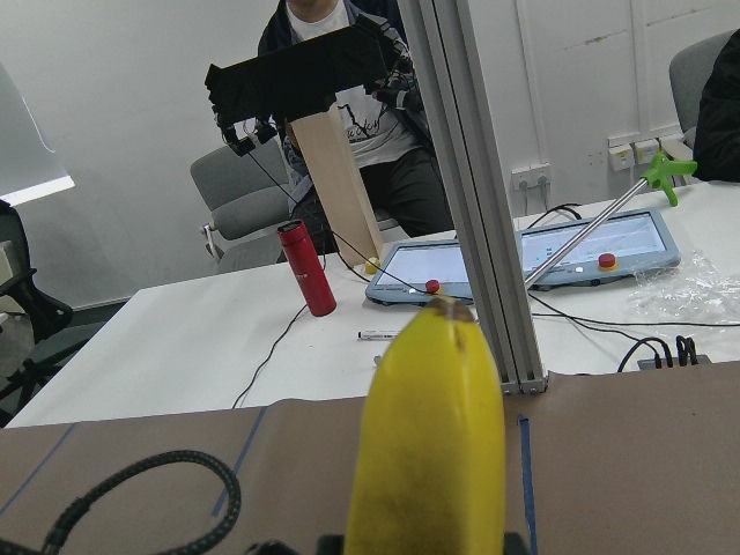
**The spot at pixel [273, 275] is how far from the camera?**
About 1.489 m.

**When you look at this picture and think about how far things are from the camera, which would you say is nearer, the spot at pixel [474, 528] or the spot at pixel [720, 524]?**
The spot at pixel [474, 528].

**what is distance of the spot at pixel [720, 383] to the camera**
About 0.622 m.

